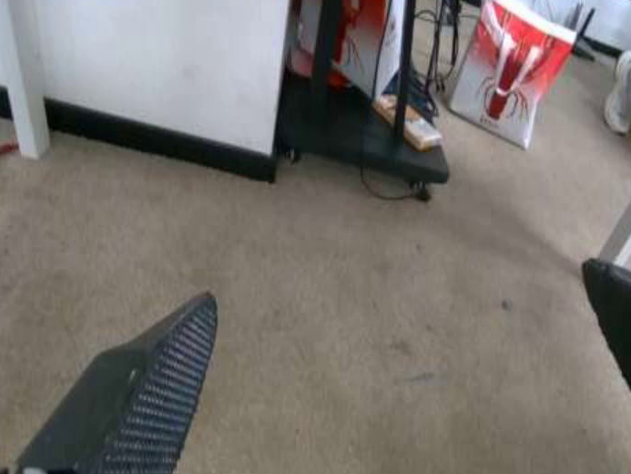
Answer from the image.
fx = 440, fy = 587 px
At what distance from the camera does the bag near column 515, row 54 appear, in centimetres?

132.3 centimetres

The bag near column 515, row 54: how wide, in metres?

0.264 metres

